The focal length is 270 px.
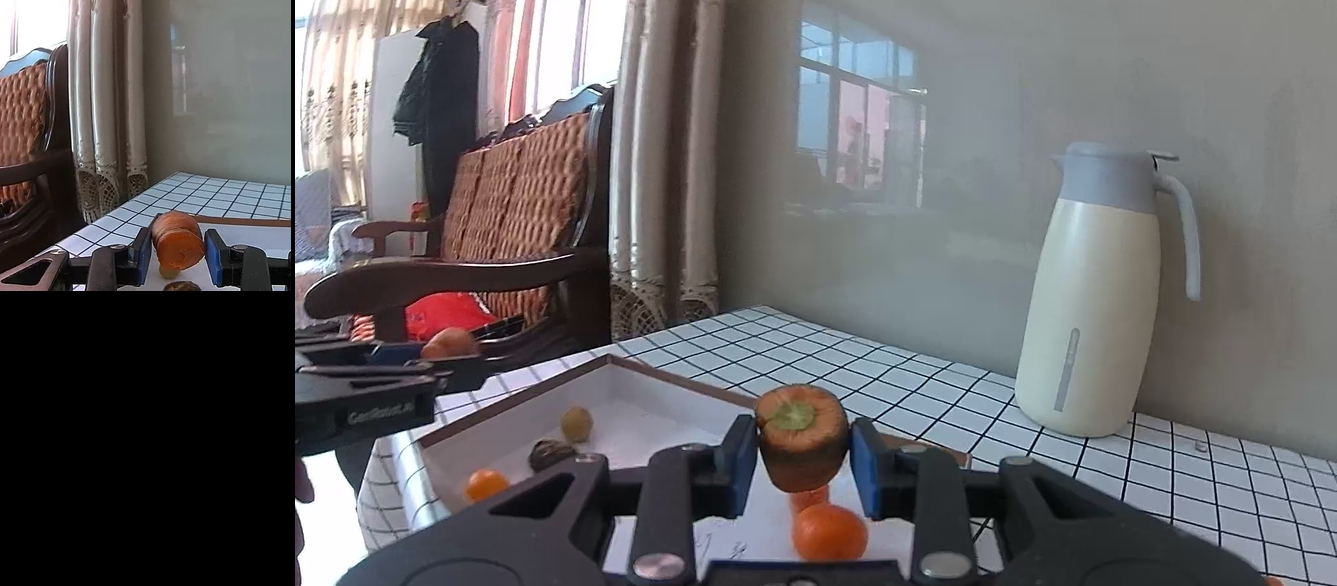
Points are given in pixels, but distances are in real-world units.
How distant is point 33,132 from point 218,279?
2.566 ft

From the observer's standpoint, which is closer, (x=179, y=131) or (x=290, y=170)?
(x=290, y=170)

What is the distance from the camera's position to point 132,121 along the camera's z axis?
69.6 cm

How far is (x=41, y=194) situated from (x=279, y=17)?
794 mm

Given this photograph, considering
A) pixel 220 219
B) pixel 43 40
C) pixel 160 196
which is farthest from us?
pixel 43 40

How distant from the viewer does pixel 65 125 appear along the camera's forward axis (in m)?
0.771

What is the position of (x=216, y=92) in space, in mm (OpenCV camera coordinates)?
(175, -136, 653)

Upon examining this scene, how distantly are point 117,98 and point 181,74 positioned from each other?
178 millimetres

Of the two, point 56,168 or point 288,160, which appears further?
point 56,168

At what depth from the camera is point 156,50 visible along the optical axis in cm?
72.5

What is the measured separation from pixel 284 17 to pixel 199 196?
466 millimetres

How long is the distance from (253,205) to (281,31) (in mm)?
413

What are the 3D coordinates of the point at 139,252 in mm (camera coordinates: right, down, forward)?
(-3, 45, 109)

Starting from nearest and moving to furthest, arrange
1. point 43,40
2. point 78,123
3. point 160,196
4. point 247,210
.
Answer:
point 247,210
point 160,196
point 78,123
point 43,40

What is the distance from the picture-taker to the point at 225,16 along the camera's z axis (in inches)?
24.02

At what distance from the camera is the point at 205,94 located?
0.669 m

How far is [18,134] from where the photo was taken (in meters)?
0.821

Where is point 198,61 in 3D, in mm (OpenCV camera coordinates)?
(132, -218, 667)

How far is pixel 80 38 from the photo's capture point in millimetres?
659

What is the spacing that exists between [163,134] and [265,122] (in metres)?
0.281

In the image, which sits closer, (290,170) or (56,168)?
(290,170)

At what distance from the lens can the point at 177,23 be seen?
26.80 inches

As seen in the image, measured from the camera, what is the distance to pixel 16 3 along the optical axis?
1.229 metres
